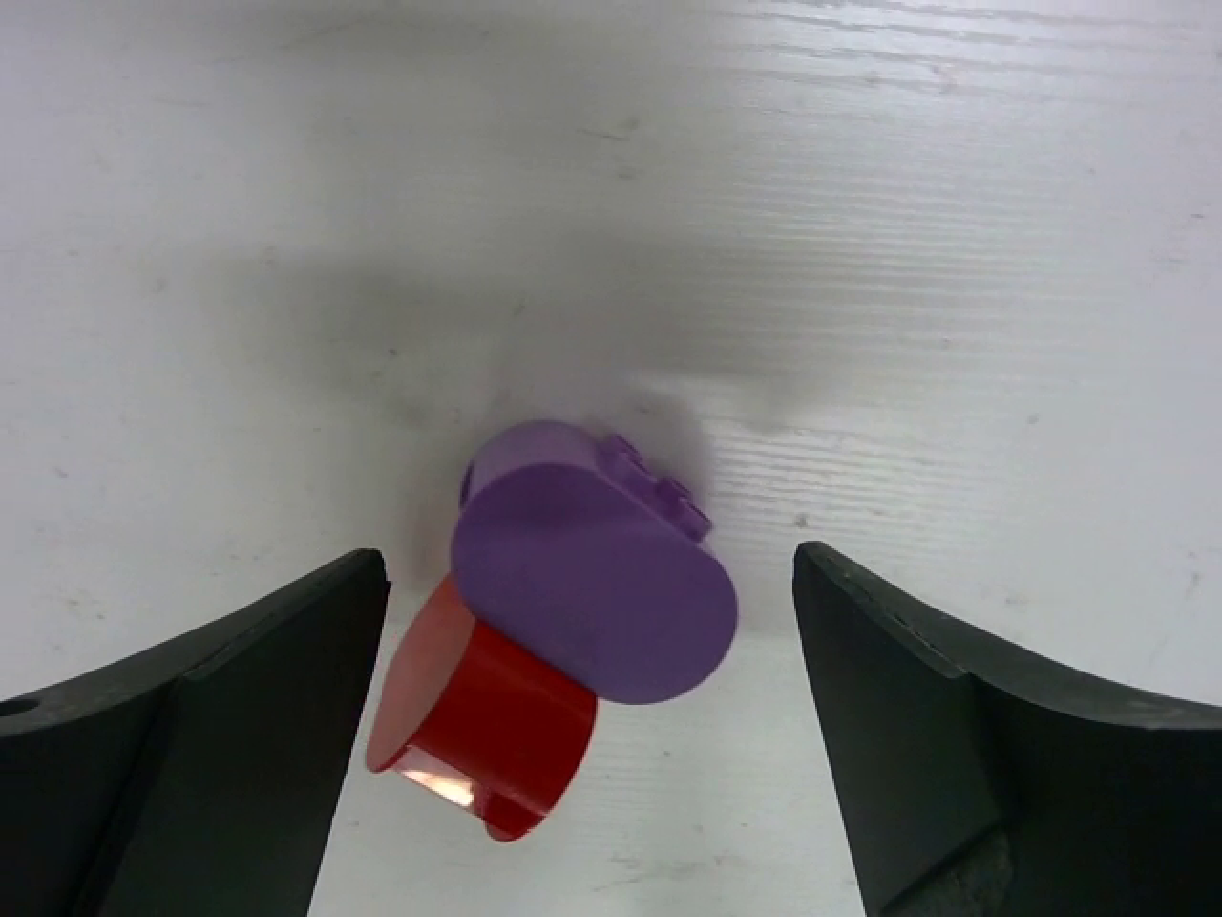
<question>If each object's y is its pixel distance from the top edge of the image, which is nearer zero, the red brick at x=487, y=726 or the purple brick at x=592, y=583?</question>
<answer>the purple brick</answer>
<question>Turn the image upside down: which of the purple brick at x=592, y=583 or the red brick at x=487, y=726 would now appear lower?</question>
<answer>the purple brick</answer>
